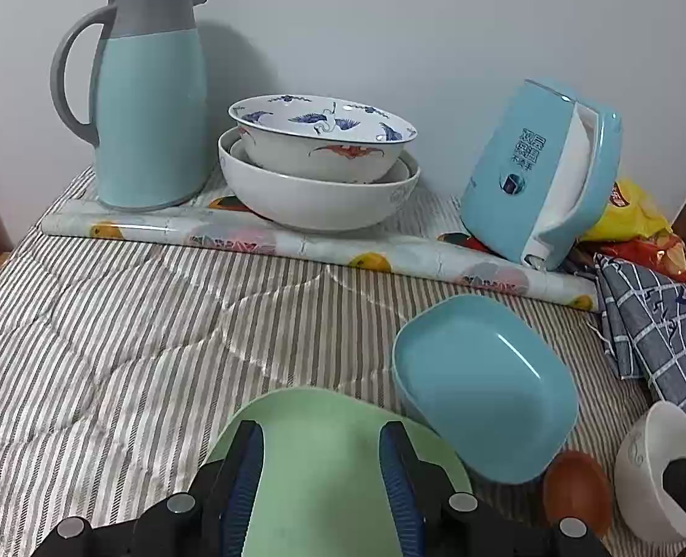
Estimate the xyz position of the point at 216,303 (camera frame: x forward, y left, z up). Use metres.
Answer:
(0.283, 0.098, -0.018)

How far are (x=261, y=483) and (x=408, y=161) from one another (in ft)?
1.069

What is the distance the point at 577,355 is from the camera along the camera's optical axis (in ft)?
1.063

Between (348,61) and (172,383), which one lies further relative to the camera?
(348,61)

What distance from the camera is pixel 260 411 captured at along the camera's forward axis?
0.197 meters

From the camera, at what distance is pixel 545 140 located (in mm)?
322

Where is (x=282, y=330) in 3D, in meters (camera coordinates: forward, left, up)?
(0.276, 0.045, -0.038)

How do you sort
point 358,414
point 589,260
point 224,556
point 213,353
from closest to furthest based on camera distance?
point 224,556 < point 358,414 < point 213,353 < point 589,260

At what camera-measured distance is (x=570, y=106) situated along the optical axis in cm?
29.2

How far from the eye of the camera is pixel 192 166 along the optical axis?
0.364 metres

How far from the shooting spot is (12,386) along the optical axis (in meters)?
0.188

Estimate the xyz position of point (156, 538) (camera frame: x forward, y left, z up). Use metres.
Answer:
(0.055, 0.037, -0.051)

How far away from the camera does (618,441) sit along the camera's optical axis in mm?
255

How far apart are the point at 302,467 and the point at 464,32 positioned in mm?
472

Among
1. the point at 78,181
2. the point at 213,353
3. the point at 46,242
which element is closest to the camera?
the point at 213,353

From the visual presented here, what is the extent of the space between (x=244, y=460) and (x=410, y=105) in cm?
44.7

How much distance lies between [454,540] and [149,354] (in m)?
0.238

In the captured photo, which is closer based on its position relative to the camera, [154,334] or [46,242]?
[154,334]

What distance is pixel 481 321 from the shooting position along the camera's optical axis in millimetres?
303

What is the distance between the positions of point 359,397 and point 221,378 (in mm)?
94

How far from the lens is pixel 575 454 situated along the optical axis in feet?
0.684

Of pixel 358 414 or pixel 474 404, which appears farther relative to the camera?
pixel 474 404

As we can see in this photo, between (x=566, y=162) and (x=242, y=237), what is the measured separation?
1.028ft
